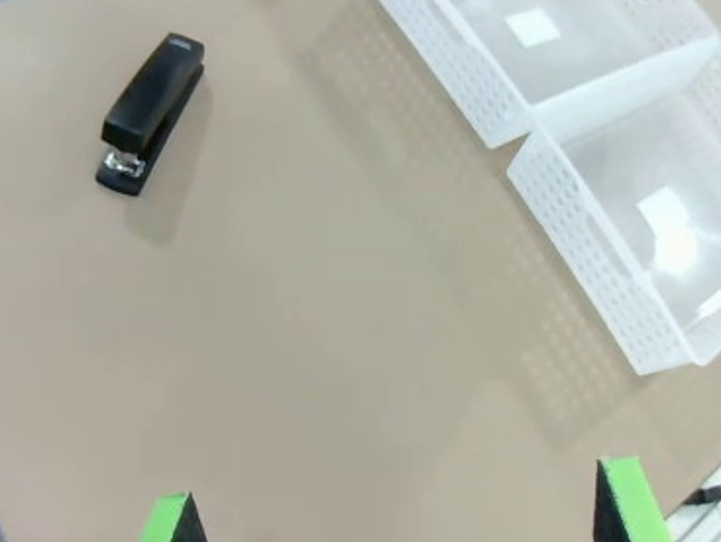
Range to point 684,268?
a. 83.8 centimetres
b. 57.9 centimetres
b
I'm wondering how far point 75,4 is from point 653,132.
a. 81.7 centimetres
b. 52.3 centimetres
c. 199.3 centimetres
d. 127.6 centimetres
b
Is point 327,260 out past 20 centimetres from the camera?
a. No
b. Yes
b
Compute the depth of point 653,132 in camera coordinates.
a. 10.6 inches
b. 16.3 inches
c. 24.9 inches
c
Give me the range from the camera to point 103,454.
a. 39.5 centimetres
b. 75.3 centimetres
a
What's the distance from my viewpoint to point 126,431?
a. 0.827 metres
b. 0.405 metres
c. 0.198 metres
b
